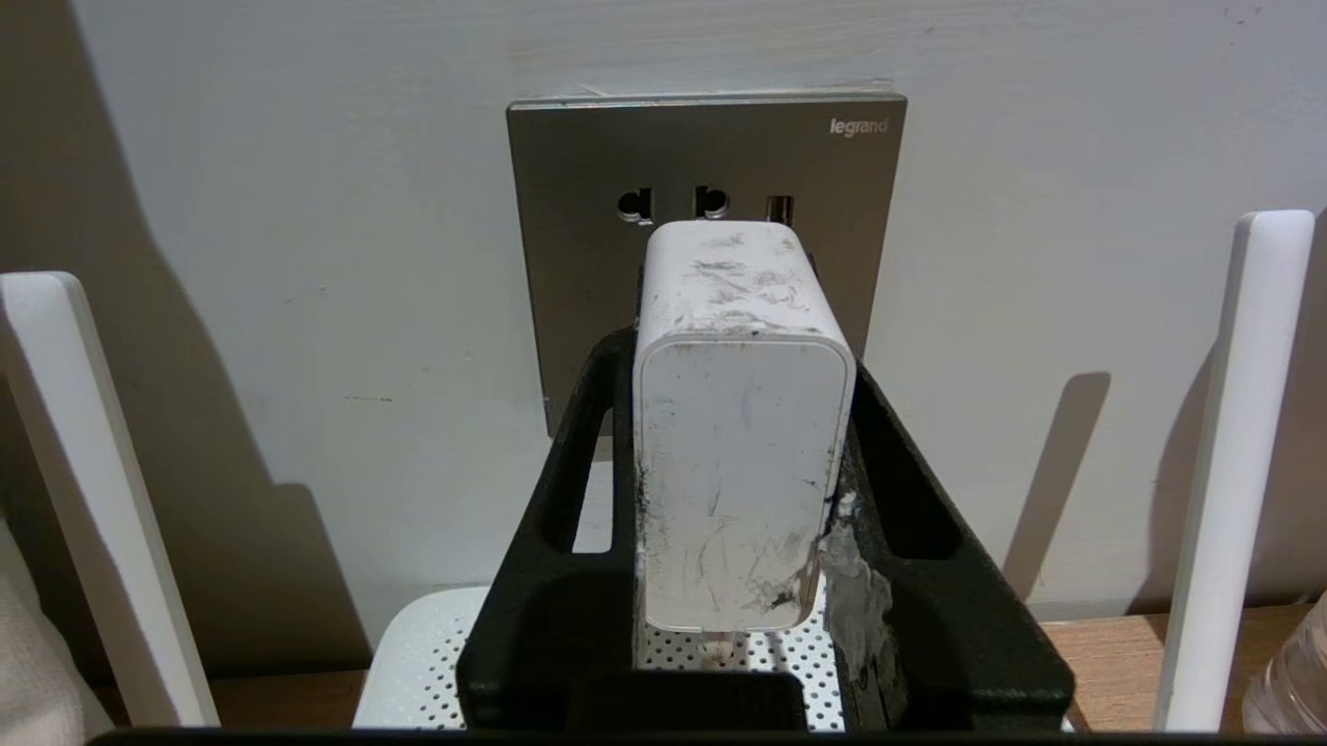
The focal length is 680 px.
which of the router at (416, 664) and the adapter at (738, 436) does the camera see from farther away router
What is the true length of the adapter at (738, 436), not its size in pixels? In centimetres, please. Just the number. 7.1
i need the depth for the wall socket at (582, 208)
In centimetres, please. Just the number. 15.6
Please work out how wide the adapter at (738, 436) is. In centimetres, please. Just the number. 3.0
